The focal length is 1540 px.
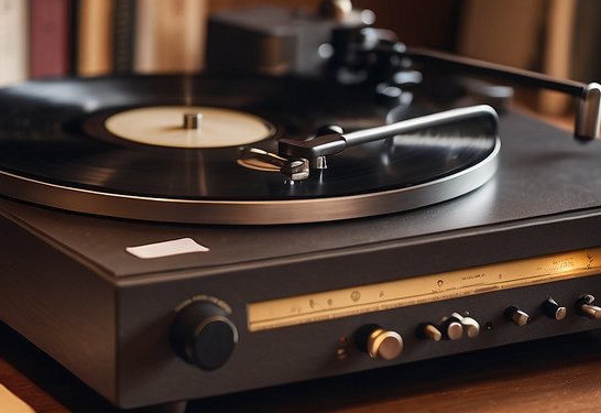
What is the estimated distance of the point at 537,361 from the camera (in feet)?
3.62

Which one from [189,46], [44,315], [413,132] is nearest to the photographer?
[44,315]

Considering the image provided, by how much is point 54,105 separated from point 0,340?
0.22 metres

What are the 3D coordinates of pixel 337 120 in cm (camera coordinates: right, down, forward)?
(3, -7, 120)

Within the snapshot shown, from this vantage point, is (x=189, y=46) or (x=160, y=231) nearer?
(x=160, y=231)

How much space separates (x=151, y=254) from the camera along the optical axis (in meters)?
0.92

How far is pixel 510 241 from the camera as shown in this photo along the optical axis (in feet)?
3.34

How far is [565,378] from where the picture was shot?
3.53ft

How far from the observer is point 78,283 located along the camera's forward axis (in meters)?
0.92

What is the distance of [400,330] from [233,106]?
1.14 feet

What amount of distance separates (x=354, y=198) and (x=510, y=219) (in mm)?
106

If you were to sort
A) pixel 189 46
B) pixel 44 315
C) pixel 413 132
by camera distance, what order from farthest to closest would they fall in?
pixel 189 46
pixel 413 132
pixel 44 315

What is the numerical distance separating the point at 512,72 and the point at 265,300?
0.41 meters

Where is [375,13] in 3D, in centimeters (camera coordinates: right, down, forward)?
(10, -25, 204)

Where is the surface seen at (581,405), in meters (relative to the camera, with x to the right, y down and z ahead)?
(0.18, 0.13, 1.03)

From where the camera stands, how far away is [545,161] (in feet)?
3.91

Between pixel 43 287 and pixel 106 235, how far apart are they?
52mm

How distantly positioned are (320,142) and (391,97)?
0.93 feet

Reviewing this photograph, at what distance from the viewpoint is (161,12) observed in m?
1.71

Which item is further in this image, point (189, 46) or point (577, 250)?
point (189, 46)

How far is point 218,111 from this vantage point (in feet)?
4.07

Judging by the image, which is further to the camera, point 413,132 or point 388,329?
point 413,132

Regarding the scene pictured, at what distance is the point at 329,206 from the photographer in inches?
39.1
